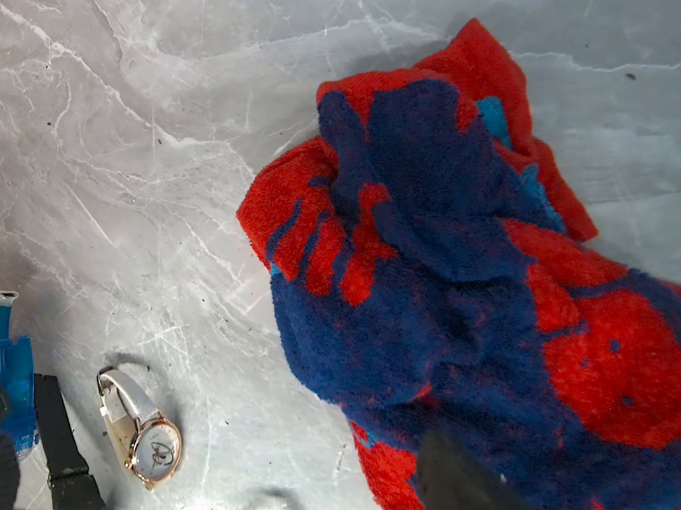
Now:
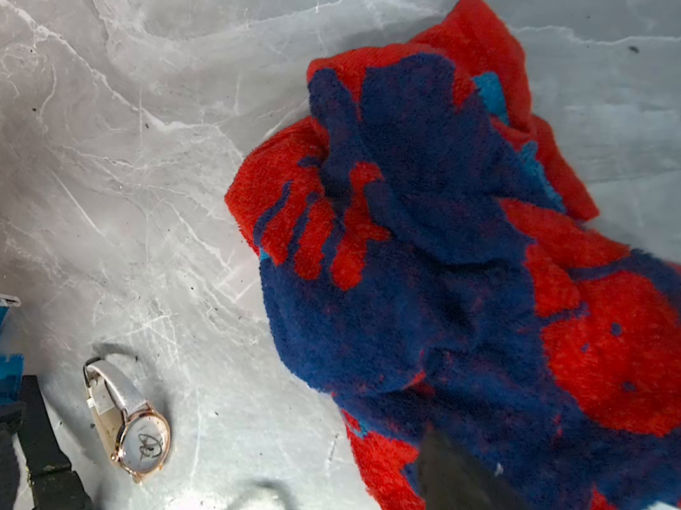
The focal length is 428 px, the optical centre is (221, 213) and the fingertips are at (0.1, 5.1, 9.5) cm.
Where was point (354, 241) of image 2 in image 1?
[363, 259]
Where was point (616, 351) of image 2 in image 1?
[615, 367]
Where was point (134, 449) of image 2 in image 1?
[146, 457]
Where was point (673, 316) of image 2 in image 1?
[668, 334]
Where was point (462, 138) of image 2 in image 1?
[466, 161]
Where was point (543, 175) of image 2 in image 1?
[544, 196]
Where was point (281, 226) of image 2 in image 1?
[292, 244]
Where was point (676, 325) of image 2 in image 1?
[672, 343]
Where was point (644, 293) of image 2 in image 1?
[641, 311]
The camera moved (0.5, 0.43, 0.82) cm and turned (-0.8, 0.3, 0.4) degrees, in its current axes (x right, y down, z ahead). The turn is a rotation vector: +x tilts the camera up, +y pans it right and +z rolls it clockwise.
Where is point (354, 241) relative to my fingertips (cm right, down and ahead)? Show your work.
In image 1: (363, 259)
Lens distortion: small, but non-square pixels can throw off triangulation
Estimated depth: about 16.3 cm
Right of the camera = (x - centre x) * depth / focal length = (354 - 221) * 16.3 / 428 = 5.1 cm
Down from the camera = (y - centre y) * depth / focal length = (241 - 213) * 16.3 / 428 = 1.1 cm
From the fingertips = (right, down, depth) - fingertips = (5.1, 1.1, 16.3) - (0.1, 5.1, 9.5) = (5.0, -4.0, 6.8) cm
Would the fingertips close on that exact spot? no
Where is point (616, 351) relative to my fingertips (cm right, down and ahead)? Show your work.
In image 1: (615, 367)
Lens distortion: small
Corrected for the turn = (615, 367) rotated by (0.8, -0.3, -0.4) degrees = (610, 357)
Shift in x = 610 - 616 = -6 px, too small to triangulate
Estimated depth: about 15.9 cm
Right of the camera: about 14.7 cm
Down from the camera: about 4.8 cm
From the fingertips = (right, down, depth) - fingertips = (14.7, 4.8, 15.9) - (0.1, 5.1, 9.5) = (14.6, -0.3, 6.4) cm
Would the fingertips close on that exact spot? no
